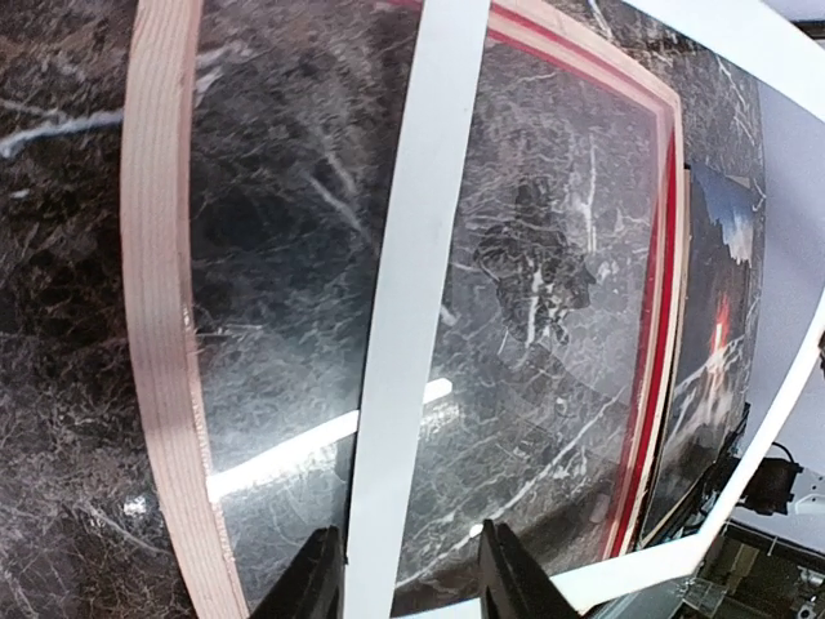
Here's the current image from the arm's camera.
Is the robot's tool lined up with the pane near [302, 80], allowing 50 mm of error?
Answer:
No.
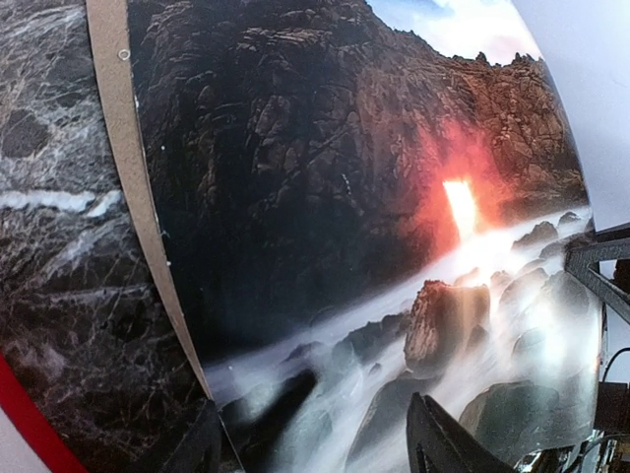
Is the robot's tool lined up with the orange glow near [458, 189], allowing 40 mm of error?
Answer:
No.
